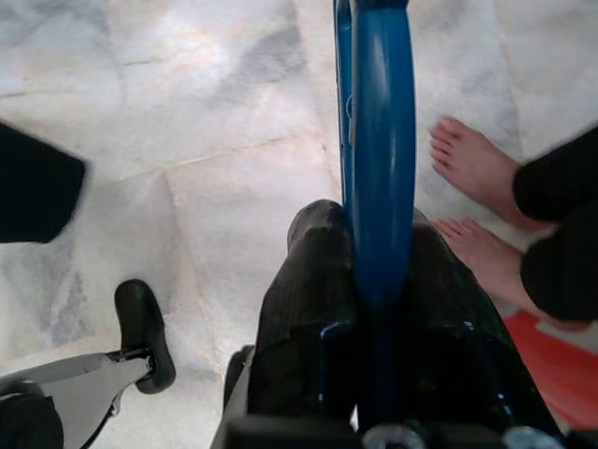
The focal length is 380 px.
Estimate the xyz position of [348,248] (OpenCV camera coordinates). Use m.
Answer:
(0.009, 0.005, 0.068)

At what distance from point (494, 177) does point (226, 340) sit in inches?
19.72

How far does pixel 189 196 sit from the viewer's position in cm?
63.9

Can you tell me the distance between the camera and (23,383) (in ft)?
1.086

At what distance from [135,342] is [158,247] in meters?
0.155

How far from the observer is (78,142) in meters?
0.657

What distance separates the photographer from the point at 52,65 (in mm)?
666

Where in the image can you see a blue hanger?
[379, 140]

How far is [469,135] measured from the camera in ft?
1.948

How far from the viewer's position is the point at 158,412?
636 millimetres

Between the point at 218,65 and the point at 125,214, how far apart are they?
0.299 metres

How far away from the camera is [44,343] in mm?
644

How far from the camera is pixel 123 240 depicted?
0.647m

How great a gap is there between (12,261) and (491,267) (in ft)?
2.579

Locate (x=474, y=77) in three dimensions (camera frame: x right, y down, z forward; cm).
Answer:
(29.2, -23.6, 62.7)
